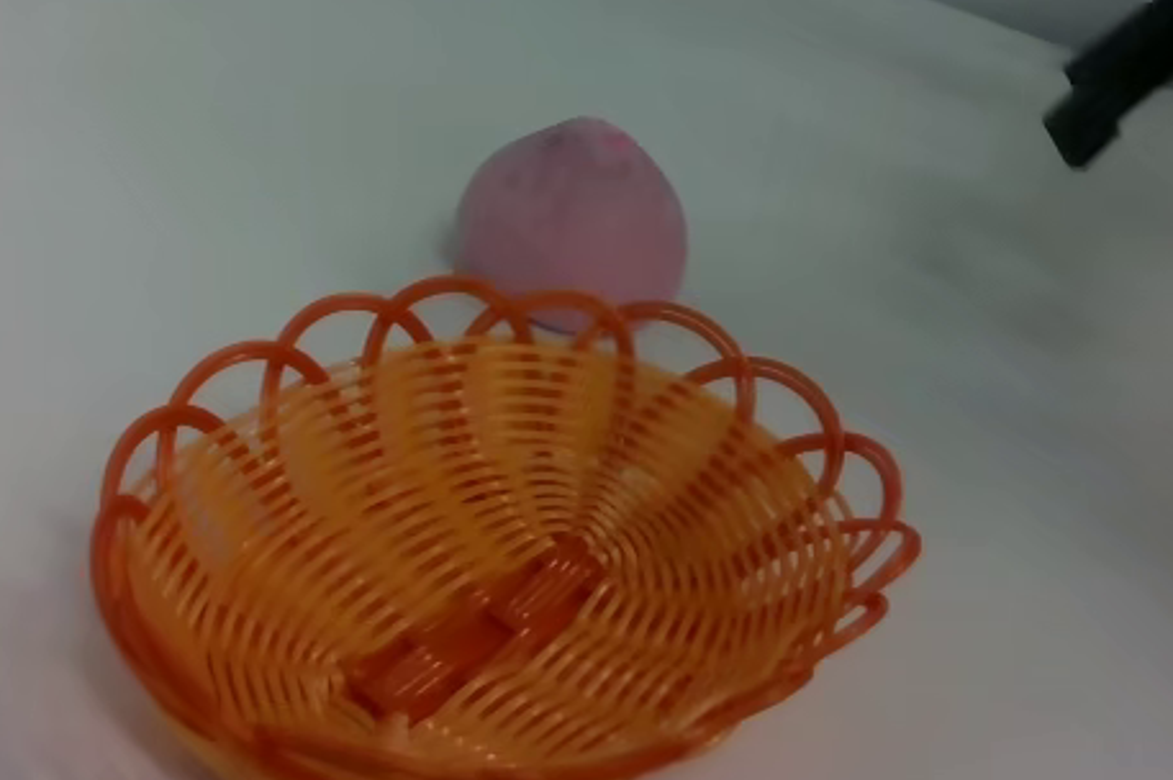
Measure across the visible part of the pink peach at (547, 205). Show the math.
Physical size: about 6.1 cm
Edge pixels: (462, 196), (684, 220)
Apparent size = sqrt((684 - 462)^2 + (220 - 196)^2) = 223 px
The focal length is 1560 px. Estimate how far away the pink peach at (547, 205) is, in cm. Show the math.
Distance from the camera = focal length * physical size / apparent size = 1560 * 6.1 / 223 = 42.7 cm
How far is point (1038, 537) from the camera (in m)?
0.386
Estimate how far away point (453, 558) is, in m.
0.319
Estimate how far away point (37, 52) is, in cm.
52.2
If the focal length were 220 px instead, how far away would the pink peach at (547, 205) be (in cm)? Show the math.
Distance from the camera = focal length * physical size / apparent size = 220 * 6.1 / 223 = 6.0 cm
